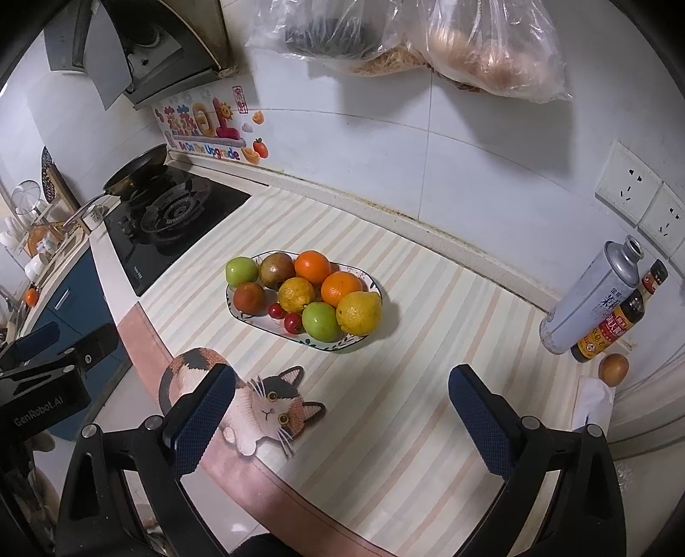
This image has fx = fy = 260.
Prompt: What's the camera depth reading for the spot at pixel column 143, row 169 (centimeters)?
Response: 66.7 centimeters.

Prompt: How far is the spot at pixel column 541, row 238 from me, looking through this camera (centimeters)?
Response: 32.9 centimeters.

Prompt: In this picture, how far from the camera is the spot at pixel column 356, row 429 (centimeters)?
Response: 33.3 centimeters.

